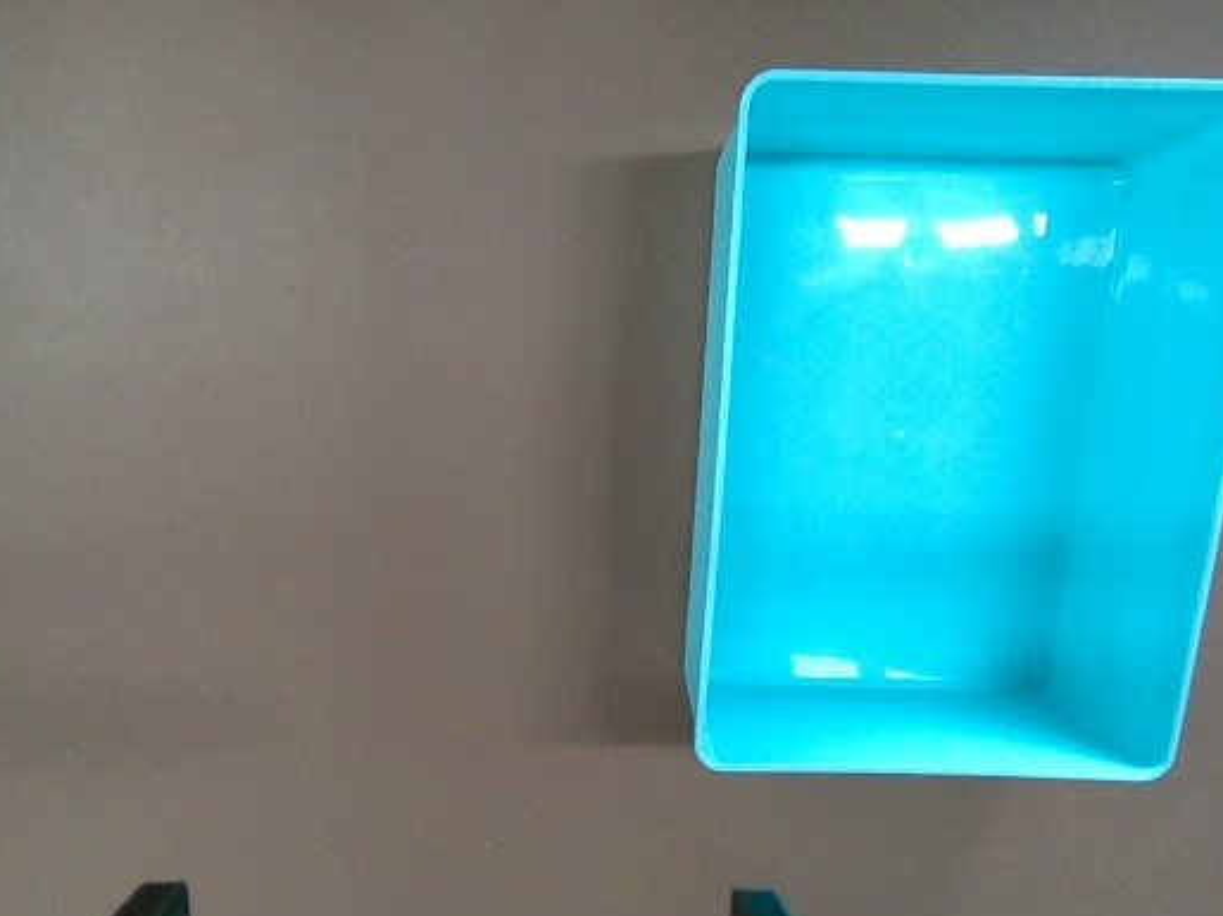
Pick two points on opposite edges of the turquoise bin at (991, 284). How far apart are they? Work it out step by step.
True size ≈ 31.8 cm
Edge pixels: (961, 773), (1007, 77)
Size in the image = sqrt((1007 - 961)^2 + (773 - 77)^2) = 698 px
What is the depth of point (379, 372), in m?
0.515
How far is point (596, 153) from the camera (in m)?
0.487
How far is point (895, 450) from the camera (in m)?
0.521
